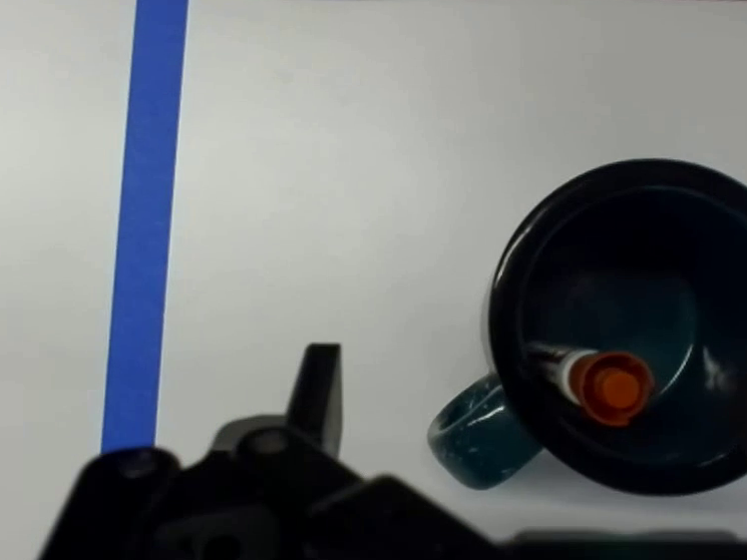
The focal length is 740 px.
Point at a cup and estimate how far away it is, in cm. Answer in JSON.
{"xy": [657, 271], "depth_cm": 30.4}
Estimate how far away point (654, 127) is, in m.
0.32
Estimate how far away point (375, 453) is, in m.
0.32
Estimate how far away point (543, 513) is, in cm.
31.4
